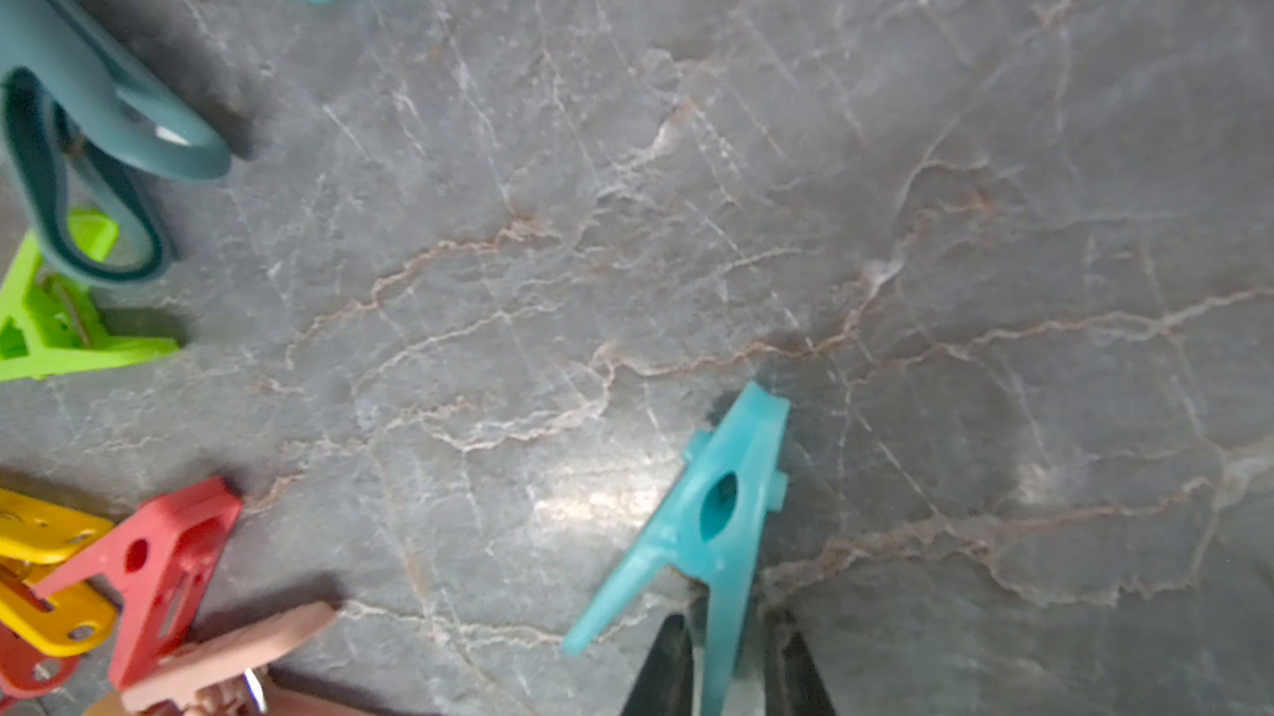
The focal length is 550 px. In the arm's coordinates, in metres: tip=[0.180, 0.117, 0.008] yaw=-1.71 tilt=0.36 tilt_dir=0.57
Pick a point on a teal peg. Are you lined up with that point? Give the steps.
Teal peg: pixel (715, 505)
Going straight down, the gripper lands at: (720, 650)
Error right in the picture ≈ -0.001 m
Error up in the picture ≈ 0.026 m
Picture right, in the arm's axes = (cos(yaw), sin(yaw)) = (cos(-1.71), sin(-1.71)) = (-0.139, -0.990)
Picture up, in the arm's axes = (-sin(yaw), cos(yaw)) = (0.990, -0.139)
Move = error right × picture right + error up × picture up = -0.001 × (-0.139, -0.990) + 0.026 × (0.990, -0.139) = (0.026, -0.003) m
Target = tip + move = (0.180, 0.117) + (0.026, -0.003) = (0.206, 0.114) m
Length of the move = √(0.026² + (-0.003)²) = 0.026 m
Lined up (within 0.02 m)? 0.026 ≥ 0.02, so no
